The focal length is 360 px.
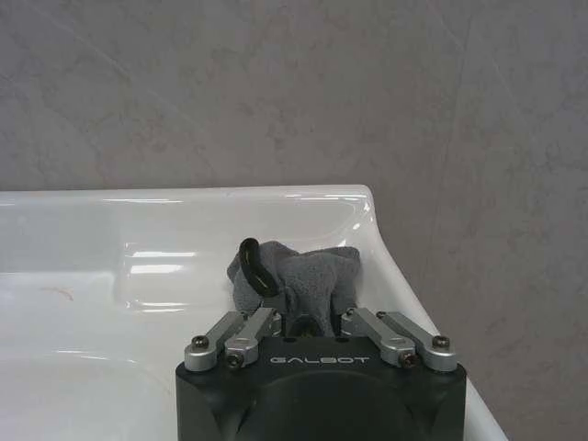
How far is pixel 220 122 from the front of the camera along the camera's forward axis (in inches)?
11.69

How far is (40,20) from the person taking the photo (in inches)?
10.03

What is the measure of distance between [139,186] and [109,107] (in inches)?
2.72

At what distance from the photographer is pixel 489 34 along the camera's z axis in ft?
0.92

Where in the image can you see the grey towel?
(308, 277)

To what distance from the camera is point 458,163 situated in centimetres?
33.4

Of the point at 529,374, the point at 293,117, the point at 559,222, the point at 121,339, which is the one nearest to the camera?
the point at 121,339

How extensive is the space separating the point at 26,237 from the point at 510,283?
491 millimetres

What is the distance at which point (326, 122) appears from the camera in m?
0.30

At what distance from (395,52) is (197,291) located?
24.8 centimetres

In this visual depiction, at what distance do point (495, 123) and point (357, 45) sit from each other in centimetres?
14.6

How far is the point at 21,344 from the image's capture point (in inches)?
9.89

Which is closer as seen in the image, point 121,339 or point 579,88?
point 121,339

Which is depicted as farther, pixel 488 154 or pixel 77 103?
pixel 488 154

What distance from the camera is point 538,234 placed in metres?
0.38

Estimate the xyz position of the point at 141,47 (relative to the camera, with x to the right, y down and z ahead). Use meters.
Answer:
(-0.111, -0.133, 0.267)

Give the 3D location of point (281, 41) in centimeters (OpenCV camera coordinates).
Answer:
(-0.6, -13.9, 27.2)

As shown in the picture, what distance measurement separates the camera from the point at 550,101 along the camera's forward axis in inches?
12.21
